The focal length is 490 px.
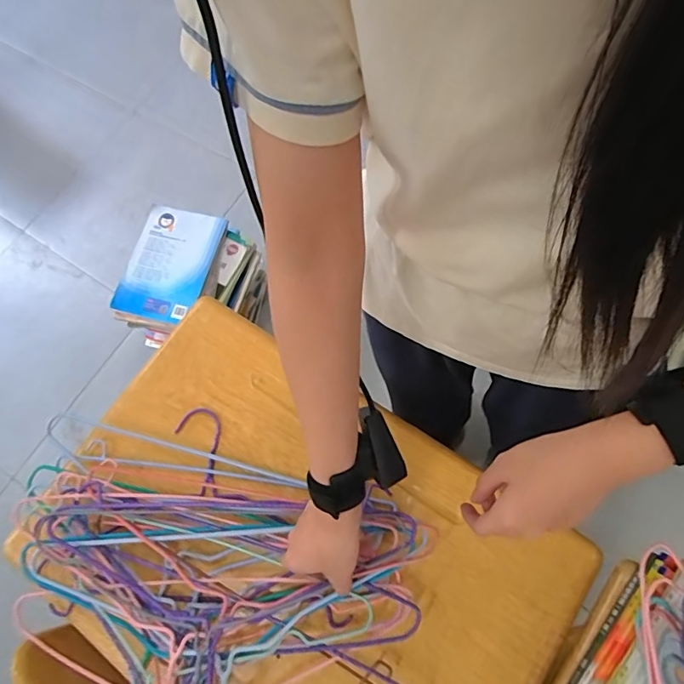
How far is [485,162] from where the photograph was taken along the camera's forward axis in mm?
229

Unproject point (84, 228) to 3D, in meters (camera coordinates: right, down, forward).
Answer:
(-0.861, -0.380, 1.628)

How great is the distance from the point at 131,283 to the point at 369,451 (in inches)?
37.12

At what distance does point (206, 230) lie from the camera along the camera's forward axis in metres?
1.206

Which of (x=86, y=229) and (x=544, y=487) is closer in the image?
(x=544, y=487)

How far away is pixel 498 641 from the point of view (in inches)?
19.77

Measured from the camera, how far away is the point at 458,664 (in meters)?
0.499

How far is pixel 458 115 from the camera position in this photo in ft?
0.675

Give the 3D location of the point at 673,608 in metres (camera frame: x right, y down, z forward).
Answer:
(0.303, 0.244, 0.444)

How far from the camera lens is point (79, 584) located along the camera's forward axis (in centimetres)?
51.3

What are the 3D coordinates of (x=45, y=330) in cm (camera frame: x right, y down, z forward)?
(-90.9, -3.5, 149.2)

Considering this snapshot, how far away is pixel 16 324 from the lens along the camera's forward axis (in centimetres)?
150.2

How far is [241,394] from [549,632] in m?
0.427

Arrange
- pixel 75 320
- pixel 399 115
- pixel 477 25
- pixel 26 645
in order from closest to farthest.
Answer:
pixel 477 25 → pixel 399 115 → pixel 26 645 → pixel 75 320

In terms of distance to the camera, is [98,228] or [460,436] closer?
[460,436]

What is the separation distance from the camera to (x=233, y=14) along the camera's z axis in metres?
0.211

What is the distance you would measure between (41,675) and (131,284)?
82.4cm

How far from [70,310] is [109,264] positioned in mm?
196

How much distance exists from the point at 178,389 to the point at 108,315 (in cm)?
106.7

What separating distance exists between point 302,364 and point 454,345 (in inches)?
7.25

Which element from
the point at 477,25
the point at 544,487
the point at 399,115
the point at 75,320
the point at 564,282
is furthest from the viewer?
the point at 75,320

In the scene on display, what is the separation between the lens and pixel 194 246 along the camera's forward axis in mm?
1198
